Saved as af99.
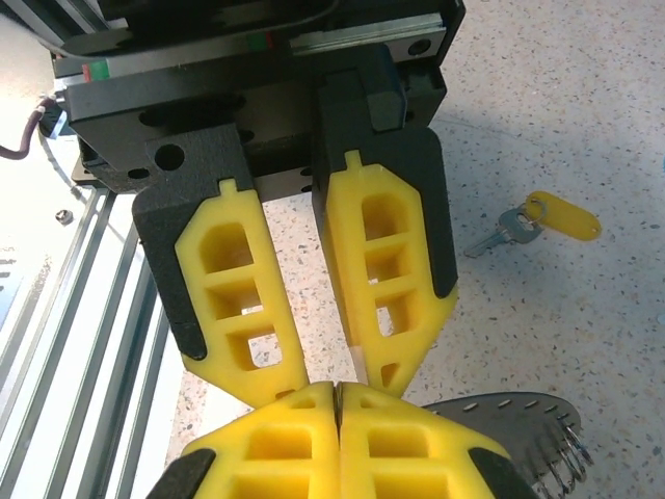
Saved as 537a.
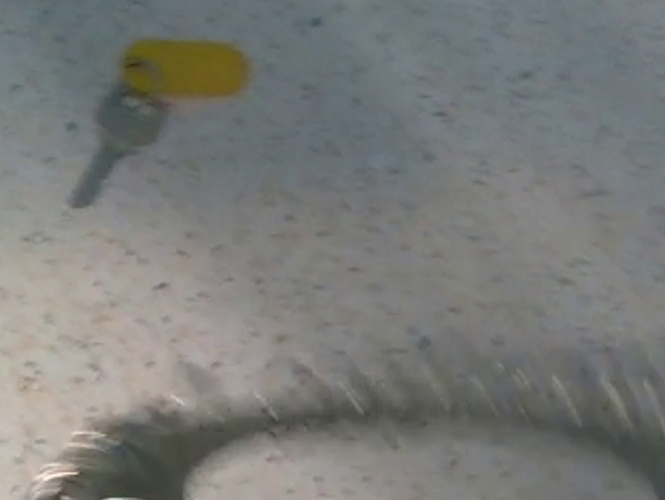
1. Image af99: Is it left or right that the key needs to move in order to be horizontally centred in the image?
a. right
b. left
b. left
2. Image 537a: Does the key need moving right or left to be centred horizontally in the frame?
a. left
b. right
b. right
